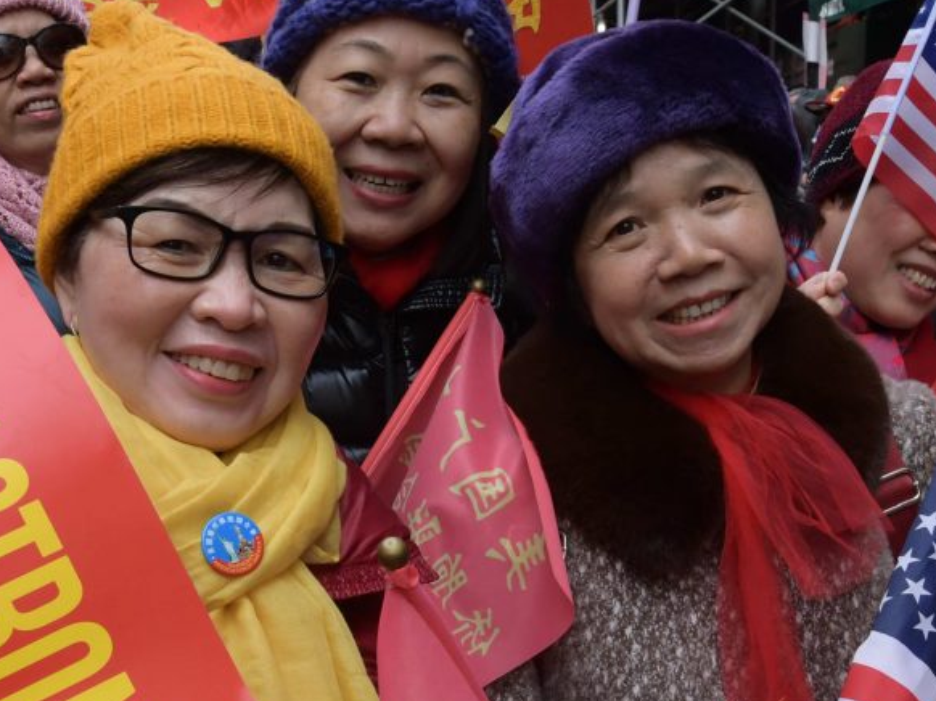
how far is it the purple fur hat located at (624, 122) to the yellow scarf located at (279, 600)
404 mm

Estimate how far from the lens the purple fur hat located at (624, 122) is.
1008 mm

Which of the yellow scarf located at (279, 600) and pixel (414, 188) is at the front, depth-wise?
the yellow scarf located at (279, 600)

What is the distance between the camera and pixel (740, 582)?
1009 mm

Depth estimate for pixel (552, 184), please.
1030 mm

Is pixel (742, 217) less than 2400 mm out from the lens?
yes

